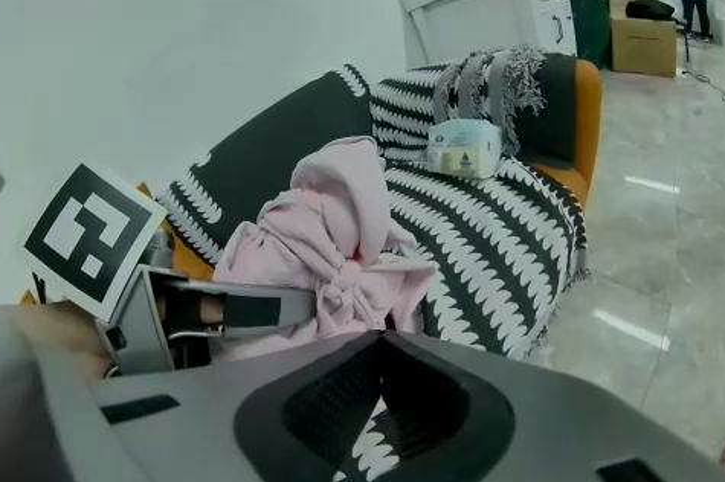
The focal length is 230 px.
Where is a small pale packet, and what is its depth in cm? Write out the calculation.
Location: (463, 150)
Edge pixels: (462, 178), (466, 118)
Size in pixels = sqrt((466 - 462)^2 + (178 - 118)^2) = 60 px
True size: about 10.4 cm
Depth = focal length * true size / size in pixels = 230 * 10.4 / 60 = 39.9 cm
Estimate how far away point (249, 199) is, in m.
0.502
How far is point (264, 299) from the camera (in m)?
0.129
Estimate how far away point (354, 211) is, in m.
0.176
